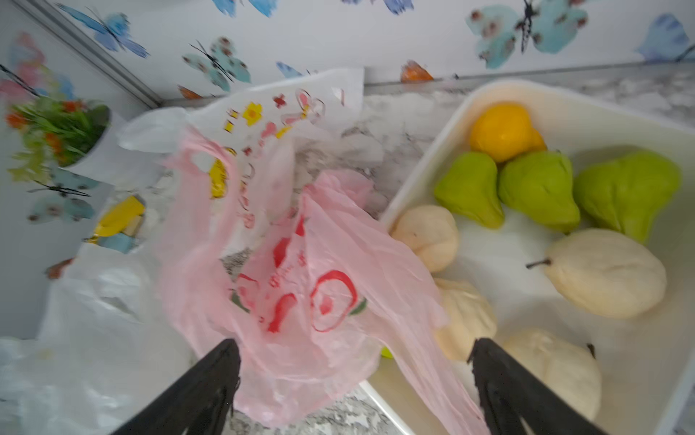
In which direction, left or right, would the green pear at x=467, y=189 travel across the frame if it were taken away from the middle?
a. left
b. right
b.

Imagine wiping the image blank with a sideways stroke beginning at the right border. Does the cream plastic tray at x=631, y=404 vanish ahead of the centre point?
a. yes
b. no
a.

